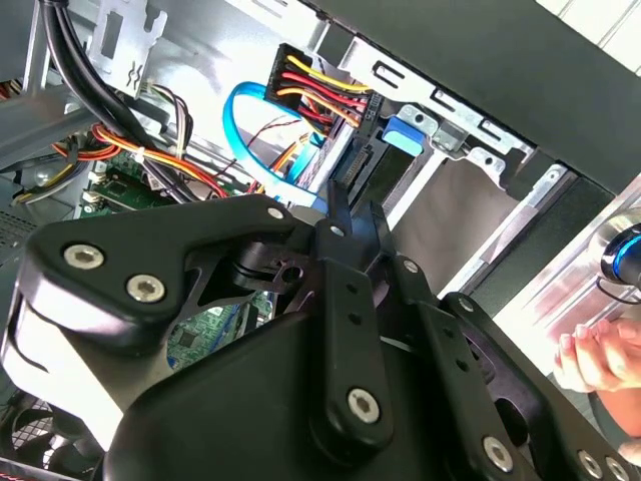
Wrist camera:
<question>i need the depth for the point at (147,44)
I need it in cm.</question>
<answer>23.6</answer>
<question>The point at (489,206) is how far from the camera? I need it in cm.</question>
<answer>21.1</answer>
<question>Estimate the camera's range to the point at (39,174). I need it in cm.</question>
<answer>32.9</answer>
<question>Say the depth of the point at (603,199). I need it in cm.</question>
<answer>15.6</answer>
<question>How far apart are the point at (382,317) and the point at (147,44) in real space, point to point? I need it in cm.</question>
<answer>22.1</answer>
